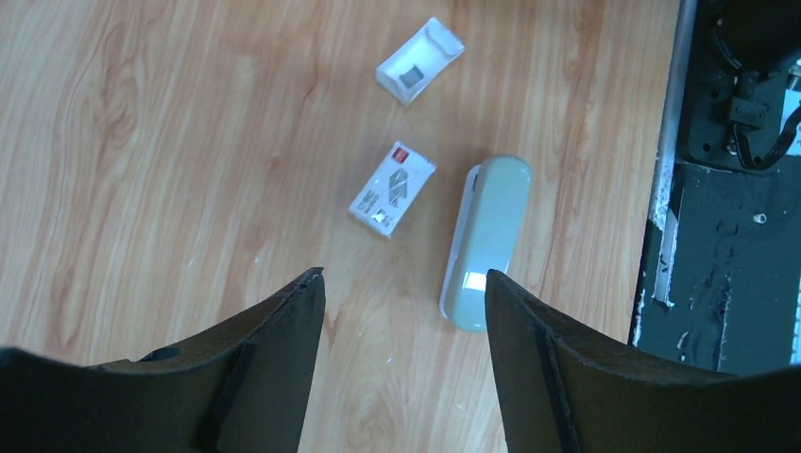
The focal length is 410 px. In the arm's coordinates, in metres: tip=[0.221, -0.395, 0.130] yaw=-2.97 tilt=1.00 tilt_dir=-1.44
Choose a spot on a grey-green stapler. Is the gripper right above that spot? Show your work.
Grey-green stapler: at (486, 241)
Going straight down, the gripper lands at: (392, 277)
Gap right in the image ≈ 0.051 m
Gap up in the image ≈ 0.022 m
Image right, in the arm's axes = (cos(yaw), sin(yaw)) = (cos(-2.97), sin(-2.97)) = (-0.985, -0.171)
Image up, in the arm's axes = (-sin(yaw), cos(yaw)) = (0.171, -0.985)
Move = gap right × image right + gap up × image up = 0.051 × (-0.985, -0.171) + 0.022 × (0.171, -0.985) = (-0.046, -0.030) m
Goal = tip + move = (0.221, -0.395) + (-0.046, -0.030) = (0.175, -0.425) m
Distance to move = √((-0.046)² + (-0.030)²) = 0.055 m
Lined up (within 0.02 m)? 0.055 ≥ 0.02, so no
